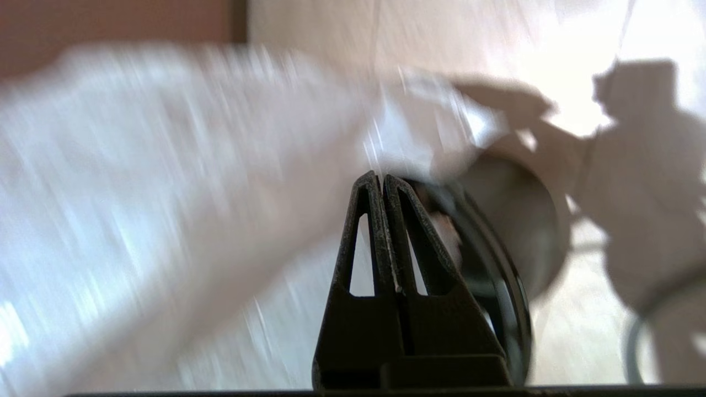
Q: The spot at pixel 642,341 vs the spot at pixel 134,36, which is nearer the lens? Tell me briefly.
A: The spot at pixel 642,341, it seems.
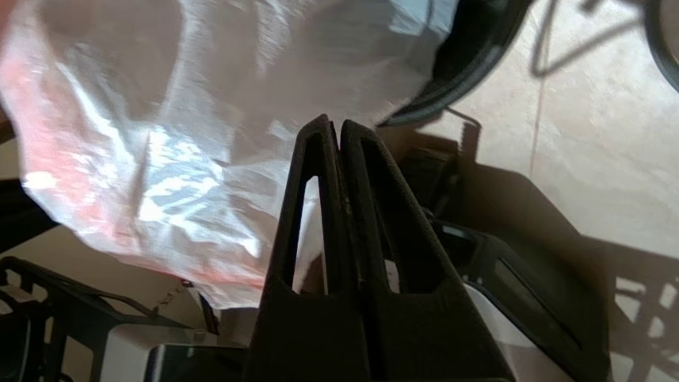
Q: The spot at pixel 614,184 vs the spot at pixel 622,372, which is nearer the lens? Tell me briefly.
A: The spot at pixel 614,184, it seems.
